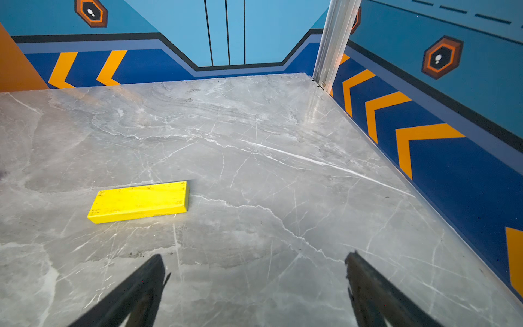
How much jaw opening does the lone yellow block near [139, 202] require?
A: 14 cm
B: 7 cm
C: 3 cm
D: 2 cm
-> C
Could you estimate how far the lone yellow block near [139, 202] is from the camera?
A: 10 cm
B: 19 cm
-> B
